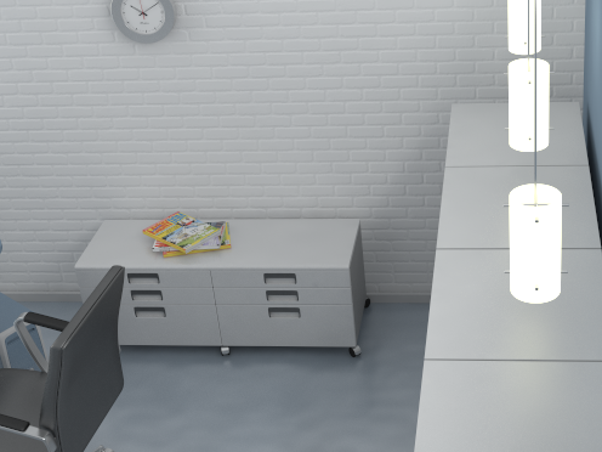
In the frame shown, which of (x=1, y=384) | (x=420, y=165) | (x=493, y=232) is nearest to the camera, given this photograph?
(x=493, y=232)

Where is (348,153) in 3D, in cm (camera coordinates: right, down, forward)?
(22, -33, 489)

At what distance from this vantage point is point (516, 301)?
313 centimetres

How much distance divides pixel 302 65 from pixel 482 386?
7.41 ft

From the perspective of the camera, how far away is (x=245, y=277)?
4766mm

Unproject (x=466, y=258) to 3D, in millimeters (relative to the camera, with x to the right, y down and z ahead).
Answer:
(521, 101, 3364)

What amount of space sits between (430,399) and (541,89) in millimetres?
967

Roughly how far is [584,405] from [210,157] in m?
2.69

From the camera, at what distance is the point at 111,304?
3.90 metres

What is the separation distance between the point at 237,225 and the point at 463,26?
4.62ft

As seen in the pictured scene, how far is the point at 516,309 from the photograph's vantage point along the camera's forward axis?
310cm

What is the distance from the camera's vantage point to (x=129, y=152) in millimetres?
5083

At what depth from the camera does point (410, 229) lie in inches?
198

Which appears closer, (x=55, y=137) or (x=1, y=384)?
(x=1, y=384)

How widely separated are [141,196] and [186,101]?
22.3 inches

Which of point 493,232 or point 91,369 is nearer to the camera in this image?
point 493,232

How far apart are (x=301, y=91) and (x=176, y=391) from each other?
1425 mm

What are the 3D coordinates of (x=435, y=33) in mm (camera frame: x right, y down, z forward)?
(572, -821, 4532)

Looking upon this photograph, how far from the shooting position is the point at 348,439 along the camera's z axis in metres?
4.42

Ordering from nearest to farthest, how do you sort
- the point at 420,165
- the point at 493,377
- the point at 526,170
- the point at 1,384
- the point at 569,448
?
the point at 569,448
the point at 493,377
the point at 526,170
the point at 1,384
the point at 420,165

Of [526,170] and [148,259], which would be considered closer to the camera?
[526,170]

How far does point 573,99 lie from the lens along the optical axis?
15.0 ft

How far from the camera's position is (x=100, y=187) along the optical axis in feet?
17.1
